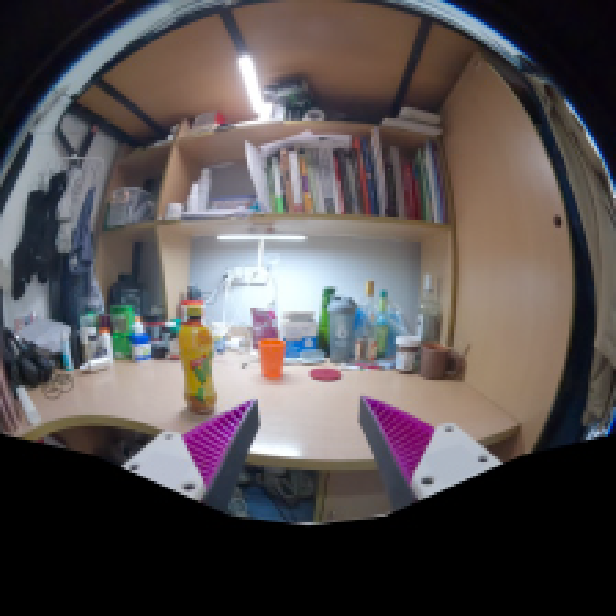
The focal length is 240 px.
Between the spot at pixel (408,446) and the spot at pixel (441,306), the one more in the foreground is the spot at pixel (408,446).
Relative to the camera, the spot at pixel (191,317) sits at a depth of 40.4 centimeters.
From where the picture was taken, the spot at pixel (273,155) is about 70.9 centimeters away.
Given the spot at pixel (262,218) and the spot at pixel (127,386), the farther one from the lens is the spot at pixel (262,218).
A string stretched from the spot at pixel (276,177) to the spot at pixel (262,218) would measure 17.6 centimeters.
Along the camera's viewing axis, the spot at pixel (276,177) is 71.8 centimeters out.
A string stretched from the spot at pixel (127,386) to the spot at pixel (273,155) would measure 83.4 centimeters.
